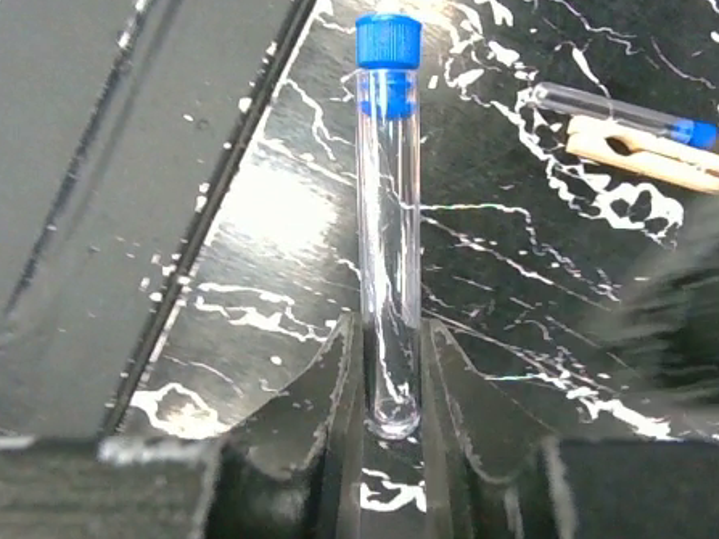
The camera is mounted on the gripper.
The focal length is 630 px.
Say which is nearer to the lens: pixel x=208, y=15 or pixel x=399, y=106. Pixel x=399, y=106
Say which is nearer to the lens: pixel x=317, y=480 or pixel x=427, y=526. Pixel x=317, y=480
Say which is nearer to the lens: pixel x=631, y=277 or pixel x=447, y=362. Pixel x=447, y=362
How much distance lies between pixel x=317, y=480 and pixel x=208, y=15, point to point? About 26.4 cm
